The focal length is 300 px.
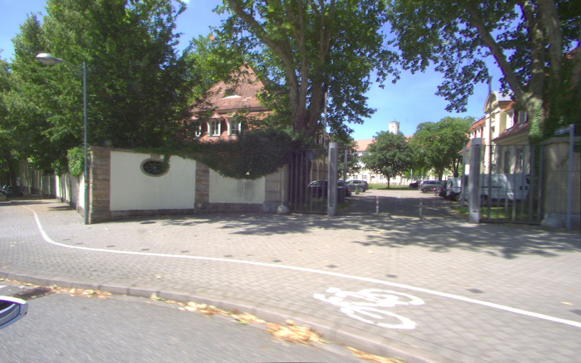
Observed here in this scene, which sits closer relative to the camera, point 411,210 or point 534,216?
point 534,216

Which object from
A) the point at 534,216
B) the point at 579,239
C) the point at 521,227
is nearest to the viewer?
the point at 579,239

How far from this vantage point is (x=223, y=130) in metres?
26.6

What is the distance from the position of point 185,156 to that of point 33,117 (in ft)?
32.5

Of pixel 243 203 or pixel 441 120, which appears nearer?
pixel 243 203

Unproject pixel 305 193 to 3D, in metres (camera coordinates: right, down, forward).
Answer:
(0.80, 0.34, 16.74)

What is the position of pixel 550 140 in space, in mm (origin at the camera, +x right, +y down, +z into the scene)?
(10401, -1782, 11893)

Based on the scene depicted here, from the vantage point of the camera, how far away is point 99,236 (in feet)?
27.1

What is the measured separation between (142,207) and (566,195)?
609 inches

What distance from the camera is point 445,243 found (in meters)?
7.27

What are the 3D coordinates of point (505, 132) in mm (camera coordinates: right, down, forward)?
(18790, -4625, 26054)

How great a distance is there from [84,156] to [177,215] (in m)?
5.30

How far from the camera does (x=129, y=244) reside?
7059mm

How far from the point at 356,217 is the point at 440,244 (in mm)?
5337

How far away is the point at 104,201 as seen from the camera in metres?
11.5

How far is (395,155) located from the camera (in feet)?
161

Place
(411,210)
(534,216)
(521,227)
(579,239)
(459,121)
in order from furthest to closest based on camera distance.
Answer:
1. (459,121)
2. (411,210)
3. (534,216)
4. (521,227)
5. (579,239)

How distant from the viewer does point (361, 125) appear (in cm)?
1979

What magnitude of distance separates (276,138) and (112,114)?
7.40 metres

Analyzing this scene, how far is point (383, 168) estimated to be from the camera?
160ft

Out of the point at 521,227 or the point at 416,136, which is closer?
the point at 521,227

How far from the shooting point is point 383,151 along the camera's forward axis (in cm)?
4996

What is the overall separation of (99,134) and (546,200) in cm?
1758
